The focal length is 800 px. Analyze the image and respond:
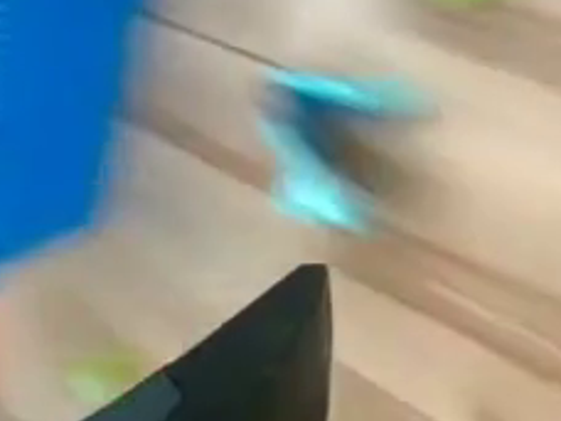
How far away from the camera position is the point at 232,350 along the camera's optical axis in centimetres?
8.1

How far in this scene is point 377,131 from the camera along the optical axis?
10.12 inches

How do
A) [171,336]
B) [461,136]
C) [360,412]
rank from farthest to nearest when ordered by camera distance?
[171,336] > [360,412] > [461,136]

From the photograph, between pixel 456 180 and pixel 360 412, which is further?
pixel 360 412

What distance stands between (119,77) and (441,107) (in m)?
0.141

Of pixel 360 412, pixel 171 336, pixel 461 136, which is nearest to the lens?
pixel 461 136

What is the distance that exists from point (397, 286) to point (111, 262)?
0.145 m

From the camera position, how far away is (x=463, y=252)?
24.7cm

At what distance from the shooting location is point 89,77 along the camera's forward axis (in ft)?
1.031

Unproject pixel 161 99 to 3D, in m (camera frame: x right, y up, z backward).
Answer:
(-0.045, 0.043, -0.320)

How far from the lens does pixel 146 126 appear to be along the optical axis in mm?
329

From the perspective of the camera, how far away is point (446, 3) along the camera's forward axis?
0.228 metres

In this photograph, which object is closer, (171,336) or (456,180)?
(456,180)

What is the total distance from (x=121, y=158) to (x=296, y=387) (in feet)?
0.892

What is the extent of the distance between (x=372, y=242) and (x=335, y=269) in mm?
19

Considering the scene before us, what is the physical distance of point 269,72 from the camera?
0.278 metres

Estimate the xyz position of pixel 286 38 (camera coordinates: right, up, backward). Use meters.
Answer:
(0.003, 0.058, -0.271)

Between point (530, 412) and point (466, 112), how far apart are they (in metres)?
0.095

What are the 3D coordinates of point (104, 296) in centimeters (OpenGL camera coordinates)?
(-7.5, -3.7, -37.0)

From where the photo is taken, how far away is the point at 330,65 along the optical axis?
0.261 m

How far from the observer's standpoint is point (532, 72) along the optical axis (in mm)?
220

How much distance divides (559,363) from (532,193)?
0.171 feet
